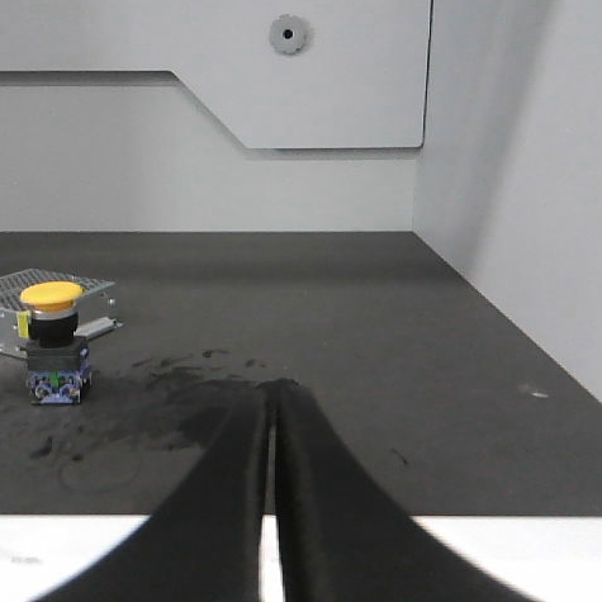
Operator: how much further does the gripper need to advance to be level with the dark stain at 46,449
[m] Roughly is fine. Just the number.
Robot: 0.21
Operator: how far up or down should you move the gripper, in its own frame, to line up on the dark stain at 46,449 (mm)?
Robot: 154 down
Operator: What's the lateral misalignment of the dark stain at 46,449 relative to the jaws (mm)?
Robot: 128 left
